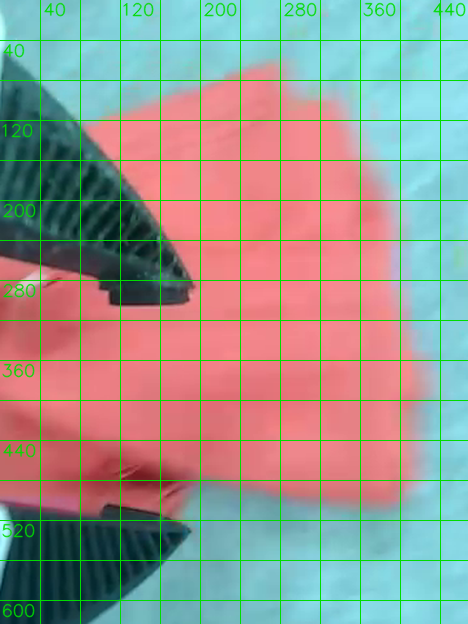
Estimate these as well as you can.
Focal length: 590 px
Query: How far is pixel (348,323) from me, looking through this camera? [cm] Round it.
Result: 20
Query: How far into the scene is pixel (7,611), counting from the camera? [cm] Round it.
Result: 8
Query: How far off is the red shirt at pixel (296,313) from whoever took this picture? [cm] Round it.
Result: 20
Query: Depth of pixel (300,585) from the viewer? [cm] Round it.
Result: 20
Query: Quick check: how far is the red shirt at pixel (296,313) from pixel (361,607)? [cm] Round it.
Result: 10
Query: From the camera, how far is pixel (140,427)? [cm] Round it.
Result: 19
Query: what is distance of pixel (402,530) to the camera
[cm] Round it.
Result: 20
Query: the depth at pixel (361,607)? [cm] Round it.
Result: 20
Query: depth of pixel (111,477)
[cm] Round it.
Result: 20
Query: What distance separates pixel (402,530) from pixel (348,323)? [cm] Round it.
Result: 7
